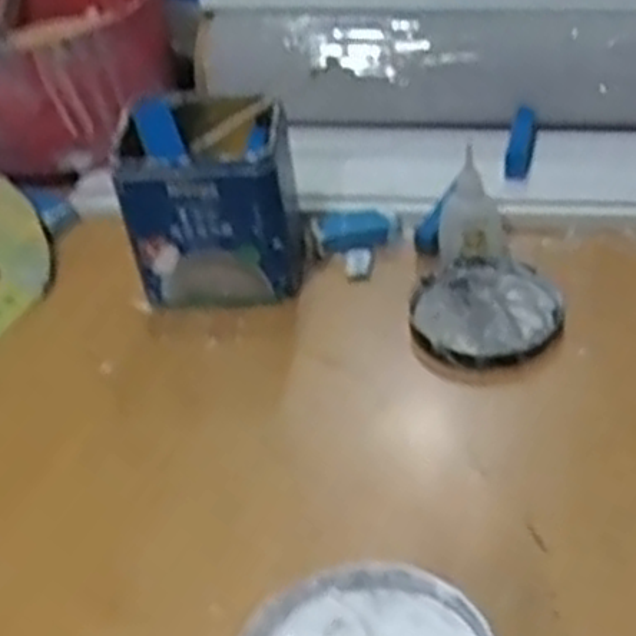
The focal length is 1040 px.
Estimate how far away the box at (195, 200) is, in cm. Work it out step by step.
Edges: (207, 97), (207, 305)
Physical span ~ 13.9 cm
Span in pixels = 305 - 97 = 208 px
Distance = focal length * physical span / span in pixels = 1040 * 13.9 / 208 = 69.5 cm
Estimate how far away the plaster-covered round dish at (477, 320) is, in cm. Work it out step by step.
Edges: (409, 315), (565, 315)
Physical span ~ 10.1 cm
Span in pixels = 565 - 409 = 156 px
Distance = focal length * physical span / span in pixels = 1040 * 10.1 / 156 = 67.3 cm
